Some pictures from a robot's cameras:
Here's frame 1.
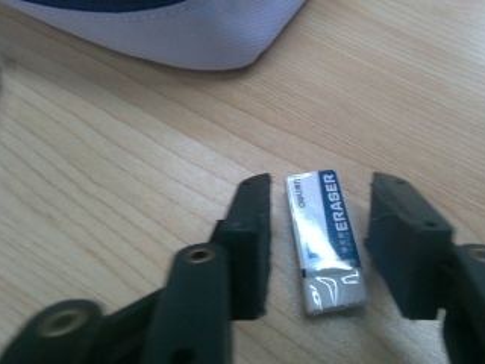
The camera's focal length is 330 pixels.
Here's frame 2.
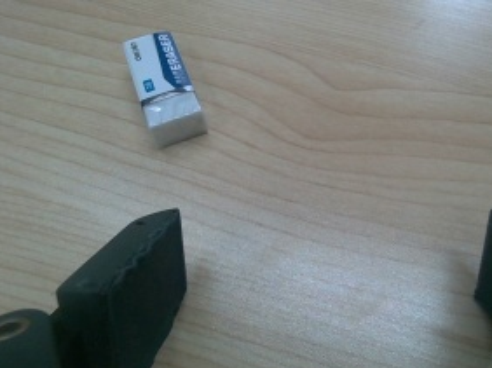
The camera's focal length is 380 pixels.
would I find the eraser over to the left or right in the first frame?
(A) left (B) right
B
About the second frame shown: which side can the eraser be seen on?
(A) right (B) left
B
